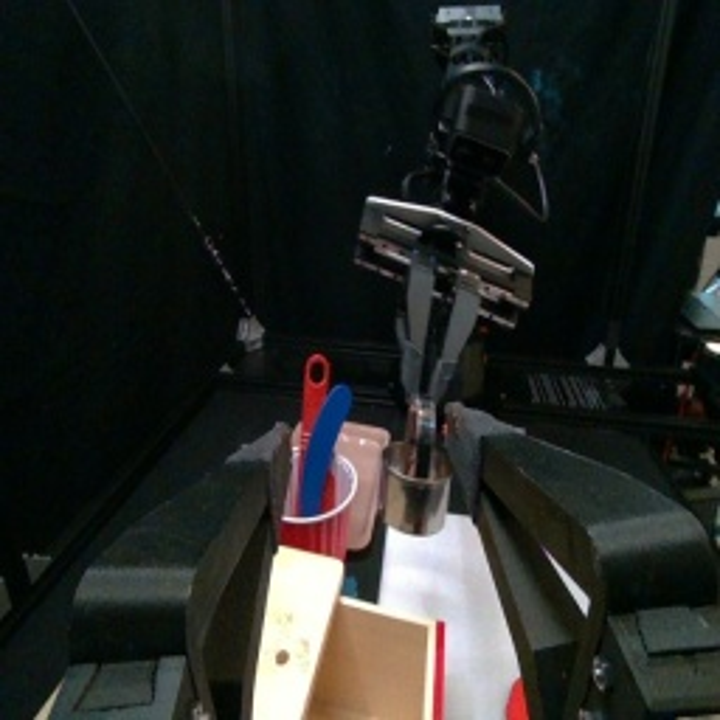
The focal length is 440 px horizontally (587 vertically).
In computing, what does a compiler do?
It translates source code written by a programmer into a lower-level form, such as machine code, that a computer can run.
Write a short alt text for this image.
A robot gripper's view of a second robotic arm working above a tabletop with containers against black curtains.
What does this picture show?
Seen from between two dark gripper fingers, another robot arm holds a small metal cup over a table with a red cup of utensils, a pink tray and a wooden box.
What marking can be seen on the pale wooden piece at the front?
A small dark round spot
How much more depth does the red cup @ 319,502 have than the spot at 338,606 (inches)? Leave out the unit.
3.3
